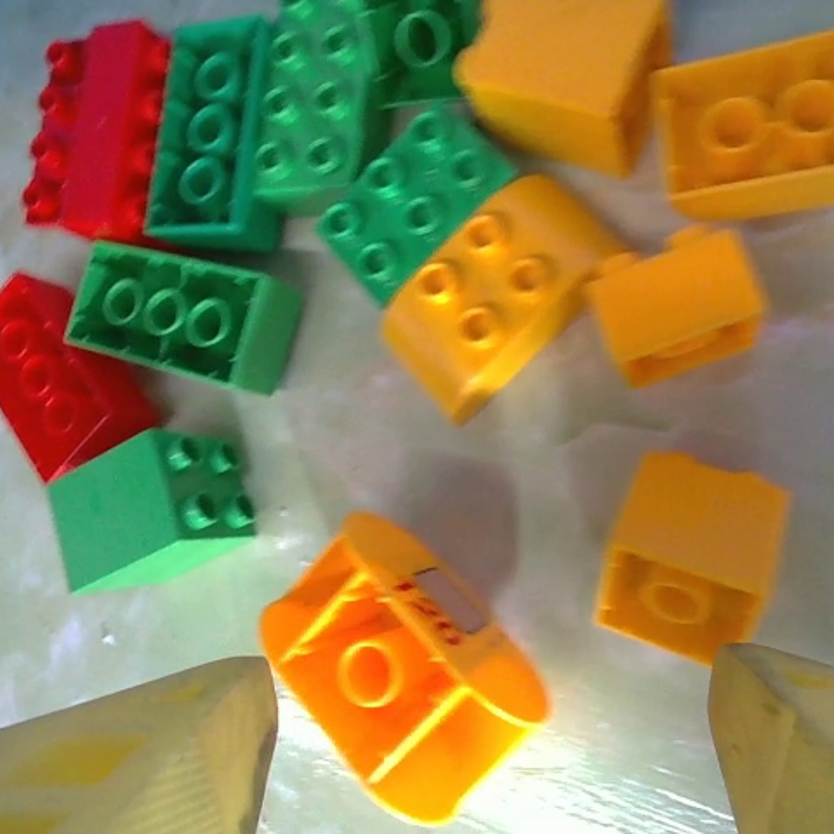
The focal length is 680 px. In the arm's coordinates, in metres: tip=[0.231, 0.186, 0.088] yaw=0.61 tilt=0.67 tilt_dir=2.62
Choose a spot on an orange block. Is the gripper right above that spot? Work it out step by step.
Orange block: at (695, 539)
Spot straight below the gripper: (592, 615)
Error right in the image ≈ 0.026 m
Error up in the image ≈ 0.018 m
Image right, in the arm's axes = (cos(yaw), sin(yaw)) = (cos(0.61), sin(0.61)) = (0.820, 0.573)
Image up, in the arm's axes = (-sin(yaw), cos(yaw)) = (-0.573, 0.820)
Move = error right × image right + error up × image up = 0.026 × (0.820, 0.573) + 0.018 × (-0.573, 0.820) = (0.011, 0.030) m
Goal = tip + move = (0.231, 0.186) + (0.011, 0.030) = (0.242, 0.216) m
Length of the move = √(0.011² + 0.030²) = 0.032 m
Lined up (within 0.02 m)? 0.032 ≥ 0.02, so no
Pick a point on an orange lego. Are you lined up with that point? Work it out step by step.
Orange lego: at (423, 694)
Spot straight below the gripper: (592, 615)
Error right in the image ≈ -0.029 m
Error up in the image ≈ -0.012 m
Image right, in the arm's axes = (cos(yaw), sin(yaw)) = (cos(0.61), sin(0.61)) = (0.820, 0.573)
Image up, in the arm's axes = (-sin(yaw), cos(yaw)) = (-0.573, 0.820)
Move = error right × image right + error up × image up = -0.029 × (0.820, 0.573) + (-0.012) × (-0.573, 0.820) = (-0.017, -0.026) m
Goal = tip + move = (0.231, 0.186) + (-0.017, -0.026) = (0.214, 0.160) m
Length of the move = √((-0.017)² + (-0.026)²) = 0.031 m
Lined up (within 0.02 m)? 0.031 ≥ 0.02, so no
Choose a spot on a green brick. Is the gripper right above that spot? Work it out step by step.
Green brick: at (179, 313)
Spot straight below the gripper: (592, 615)
Error right in the image ≈ -0.107 m
Error up in the image ≈ 0.082 m
Image right, in the arm's axes = (cos(yaw), sin(yaw)) = (cos(0.61), sin(0.61)) = (0.820, 0.573)
Image up, in the arm's axes = (-sin(yaw), cos(yaw)) = (-0.573, 0.820)
Move = error right × image right + error up × image up = -0.107 × (0.820, 0.573) + 0.082 × (-0.573, 0.820) = (-0.135, 0.006) m
Goal = tip + move = (0.231, 0.186) + (-0.135, 0.006) = (0.096, 0.192) m
Length of the move = √((-0.135)² + 0.006²) = 0.135 m
Lined up (within 0.02 m)? 0.135 ≥ 0.02, so no
